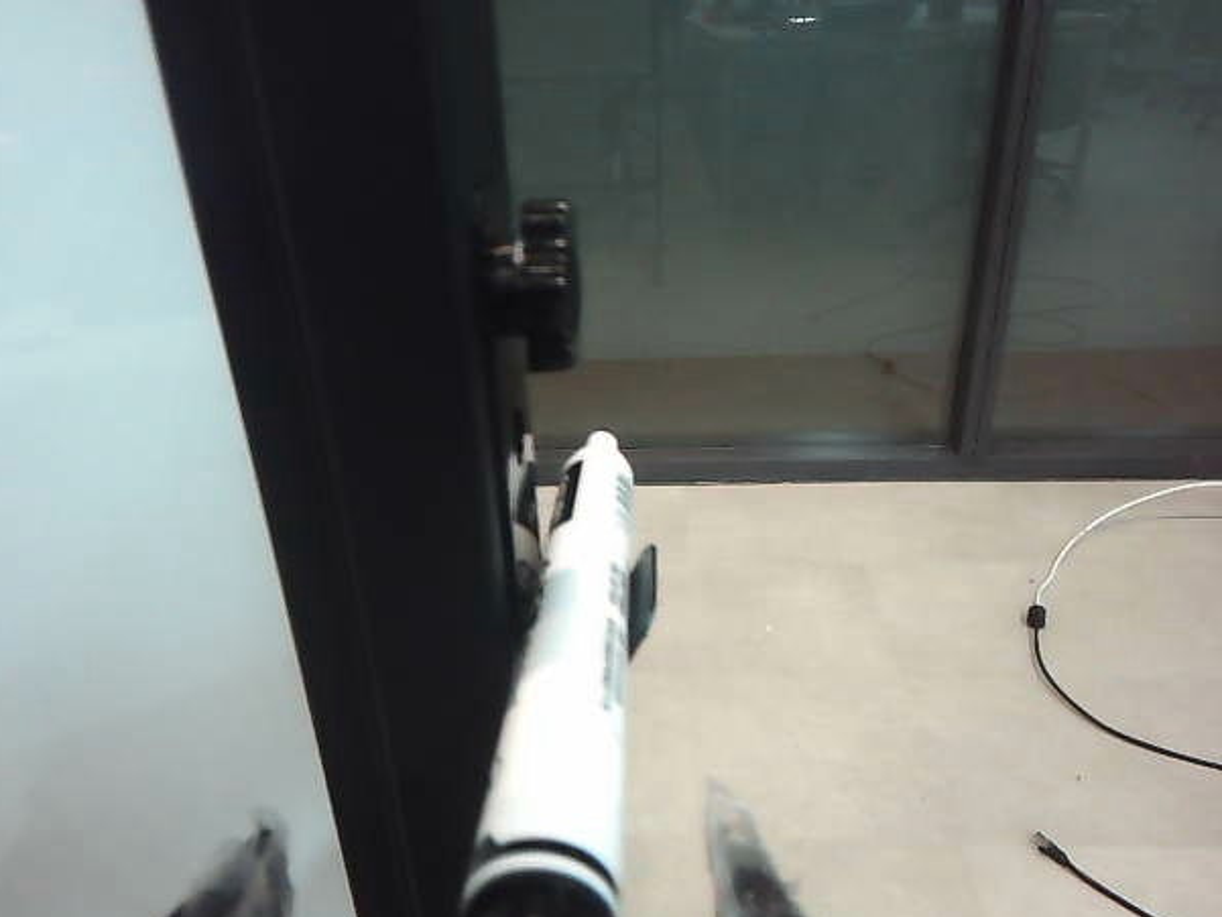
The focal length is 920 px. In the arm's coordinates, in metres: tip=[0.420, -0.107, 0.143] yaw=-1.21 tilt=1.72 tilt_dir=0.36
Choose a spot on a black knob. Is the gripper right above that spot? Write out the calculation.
Black knob: pixel (541, 275)
Where the gripper would land: (496, 844)
Error right in the image ≈ 0.005 m
Error up in the image ≈ 0.043 m
Image right, in the arm's axes = (cos(yaw), sin(yaw)) = (cos(-1.21), sin(-1.21)) = (0.353, -0.936)
Image up, in the arm's axes = (-sin(yaw), cos(yaw)) = (0.936, 0.353)
Move = error right · image right + error up · image up = 0.005 · (0.353, -0.936) + 0.043 · (0.936, 0.353) = (0.042, 0.010) m
Goal = tip + move = (0.420, -0.107) + (0.042, 0.010) = (0.462, -0.097) m
Distance to move = √(0.042² + 0.010²) = 0.043 m
Lined up (within 0.02 m)? 0.043 ≥ 0.02, so no
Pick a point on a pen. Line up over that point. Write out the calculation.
Pen: pixel (576, 694)
Where the gripper would land: (496, 844)
Error right in the image ≈ 0.008 m
Error up in the image ≈ 0.023 m
Image right, in the arm's axes = (cos(yaw), sin(yaw)) = (cos(-1.21), sin(-1.21)) = (0.353, -0.936)
Image up, in the arm's axes = (-sin(yaw), cos(yaw)) = (0.936, 0.353)
Move = error right · image right + error up · image up = 0.008 · (0.353, -0.936) + 0.023 · (0.936, 0.353) = (0.024, 0.001) m
Goal = tip + move = (0.420, -0.107) + (0.024, 0.001) = (0.444, -0.106) m
Distance to move = √(0.024² + 0.001²) = 0.024 m
Already lined up (within 0.02 m)? 0.024 ≥ 0.02, so no
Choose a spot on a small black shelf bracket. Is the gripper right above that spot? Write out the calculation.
Small black shelf bracket: pixel (637, 602)
Where the gripper would land: (496, 844)
Error right in the image ≈ 0.017 m
Error up in the image ≈ 0.056 m
Image right, in the arm's axes = (cos(yaw), sin(yaw)) = (cos(-1.21), sin(-1.21)) = (0.353, -0.936)
Image up, in the arm's axes = (-sin(yaw), cos(yaw)) = (0.936, 0.353)
Move = error right · image right + error up · image up = 0.017 · (0.353, -0.936) + 0.056 · (0.936, 0.353) = (0.058, 0.004) m
Goal = tip + move = (0.420, -0.107) + (0.058, 0.004) = (0.478, -0.103) m
Distance to move = √(0.058² + 0.004²) = 0.058 m
Lined up (within 0.02 m)? 0.058 ≥ 0.02, so no
